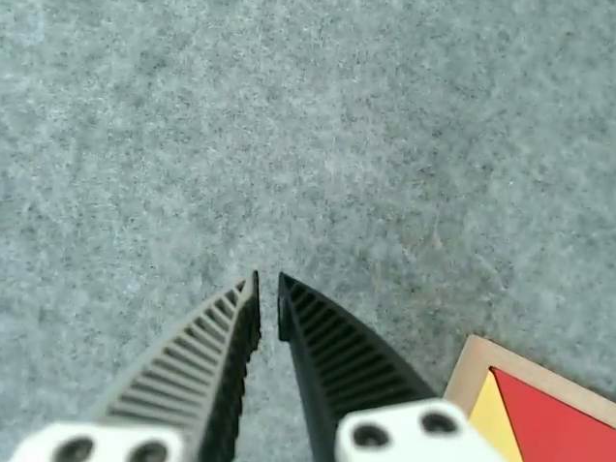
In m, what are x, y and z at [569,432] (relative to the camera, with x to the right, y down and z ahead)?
(0.109, 0.084, 0.186)

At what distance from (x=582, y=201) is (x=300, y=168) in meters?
0.130

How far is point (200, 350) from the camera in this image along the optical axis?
98 millimetres

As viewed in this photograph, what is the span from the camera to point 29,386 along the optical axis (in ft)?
0.536

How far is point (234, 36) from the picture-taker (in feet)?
0.622

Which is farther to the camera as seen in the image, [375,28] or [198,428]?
[375,28]

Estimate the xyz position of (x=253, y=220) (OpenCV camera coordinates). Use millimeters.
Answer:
(-23, -4, 181)

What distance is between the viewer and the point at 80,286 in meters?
0.169

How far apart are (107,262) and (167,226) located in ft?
0.086

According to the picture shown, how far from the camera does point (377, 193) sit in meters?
0.192

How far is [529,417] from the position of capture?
0.183 meters

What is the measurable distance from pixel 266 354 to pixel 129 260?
2.60 inches

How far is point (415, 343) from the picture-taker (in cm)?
18.9

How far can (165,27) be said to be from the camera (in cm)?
18.5

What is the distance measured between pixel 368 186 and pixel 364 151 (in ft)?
0.051

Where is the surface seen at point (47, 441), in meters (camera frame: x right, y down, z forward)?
(-0.041, 0.033, 0.068)

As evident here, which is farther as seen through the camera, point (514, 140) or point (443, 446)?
point (514, 140)

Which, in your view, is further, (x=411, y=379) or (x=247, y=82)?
(x=247, y=82)

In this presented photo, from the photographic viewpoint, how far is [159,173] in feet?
0.584

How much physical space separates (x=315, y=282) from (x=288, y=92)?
83 mm

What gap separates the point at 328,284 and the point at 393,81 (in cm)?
9.5
